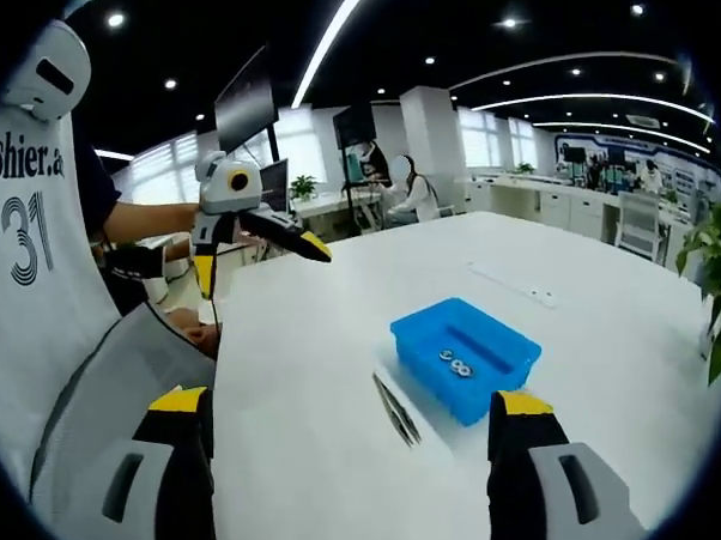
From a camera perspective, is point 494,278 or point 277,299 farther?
point 277,299

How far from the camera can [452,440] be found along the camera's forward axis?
7.96 inches

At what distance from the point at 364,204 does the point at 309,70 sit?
2.048m

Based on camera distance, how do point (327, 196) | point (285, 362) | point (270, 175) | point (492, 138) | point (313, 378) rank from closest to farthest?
point (313, 378) < point (285, 362) < point (270, 175) < point (327, 196) < point (492, 138)

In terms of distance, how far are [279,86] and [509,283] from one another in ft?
14.051

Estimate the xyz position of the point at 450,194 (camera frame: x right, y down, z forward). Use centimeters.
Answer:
(100.6, -84.6, 261.4)

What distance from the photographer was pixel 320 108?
3987 millimetres

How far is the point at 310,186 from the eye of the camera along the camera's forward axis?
3.249 meters

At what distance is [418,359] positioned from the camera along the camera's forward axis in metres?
0.280

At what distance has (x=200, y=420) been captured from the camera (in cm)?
7.0

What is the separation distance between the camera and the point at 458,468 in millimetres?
170

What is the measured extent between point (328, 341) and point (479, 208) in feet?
10.982

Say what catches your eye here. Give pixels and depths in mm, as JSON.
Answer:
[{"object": "blue container", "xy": [466, 358], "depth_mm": 307}]

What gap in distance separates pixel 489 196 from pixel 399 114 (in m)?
2.805

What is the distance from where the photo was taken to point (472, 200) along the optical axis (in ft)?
10.739

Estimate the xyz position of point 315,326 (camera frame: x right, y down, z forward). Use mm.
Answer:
(-81, 101, 442)

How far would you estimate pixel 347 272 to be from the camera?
663mm
